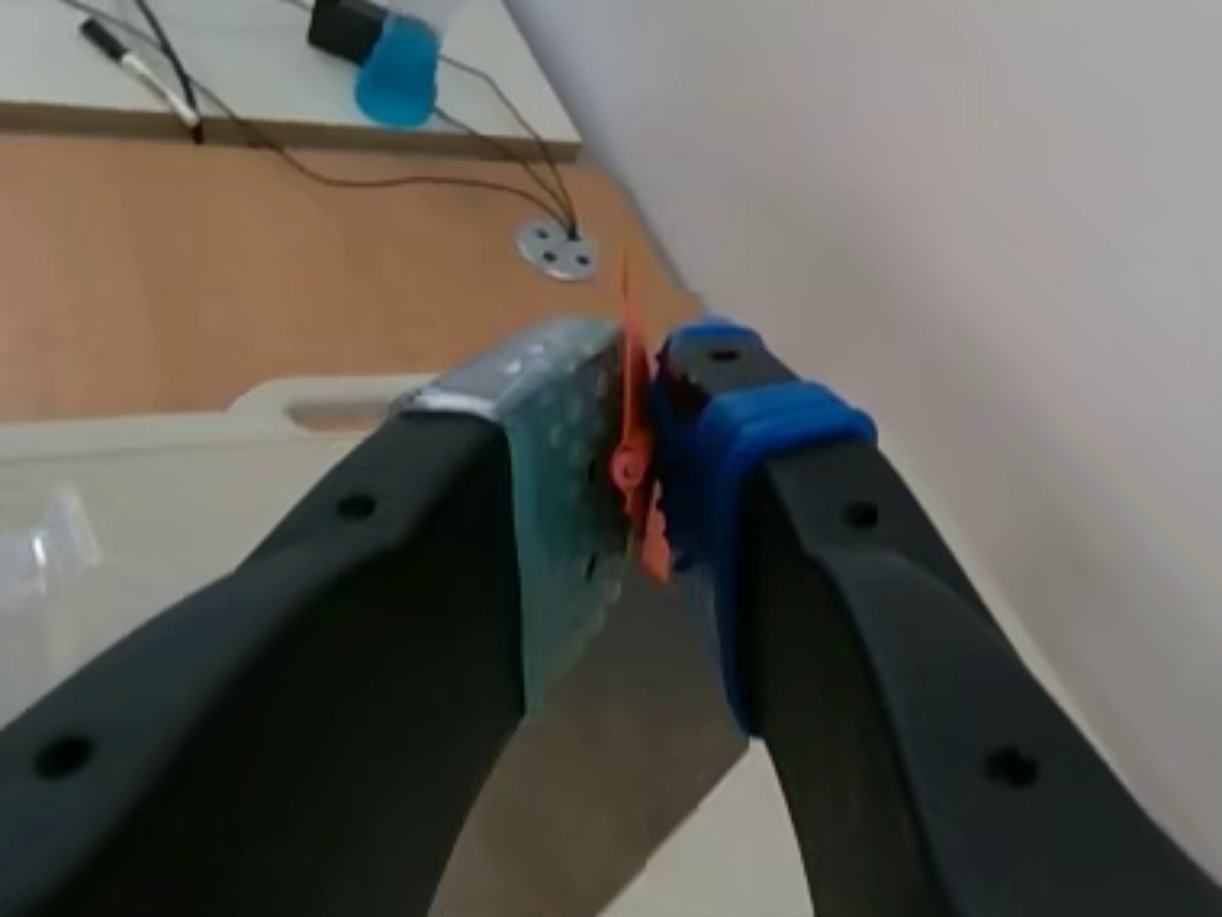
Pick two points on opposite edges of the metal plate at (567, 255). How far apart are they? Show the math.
True size ≈ 7.2 cm
Edges: (518, 234), (597, 270)
Apparent size = √((597 − 518)² + (270 − 234)²) = 87 px
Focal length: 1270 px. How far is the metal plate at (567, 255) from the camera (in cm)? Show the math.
Distance = focal length × true size ÷ apparent size = 1270 × 7.2 ÷ 87 = 105.1 cm
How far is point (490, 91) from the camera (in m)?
1.17
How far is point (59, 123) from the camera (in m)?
0.93
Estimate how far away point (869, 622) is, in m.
0.08
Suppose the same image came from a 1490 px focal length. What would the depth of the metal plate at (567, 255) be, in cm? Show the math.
Distance = focal length × true size ÷ apparent size = 1490 × 7.2 ÷ 87 = 123.3 cm
